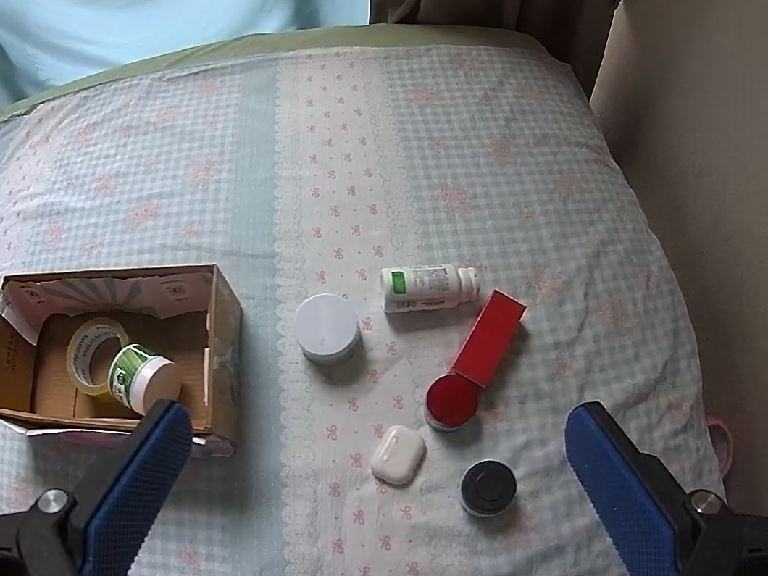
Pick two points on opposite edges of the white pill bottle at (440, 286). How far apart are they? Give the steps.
True span: about 10.6 cm
Edges: (383, 291), (478, 283)
Span in the image = sqrt((478 - 383)^2 + (291 - 283)^2) = 95 px
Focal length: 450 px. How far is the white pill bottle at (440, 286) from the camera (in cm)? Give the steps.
Distance from the camera = focal length * true span / span in the image = 450 * 10.6 / 95 = 50.2 cm
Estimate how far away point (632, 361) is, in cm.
45.9
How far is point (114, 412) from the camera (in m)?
0.44
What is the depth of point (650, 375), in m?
0.45
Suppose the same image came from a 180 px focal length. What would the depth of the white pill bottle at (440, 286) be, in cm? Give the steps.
Distance from the camera = focal length * true span / span in the image = 180 * 10.6 / 95 = 20.1 cm
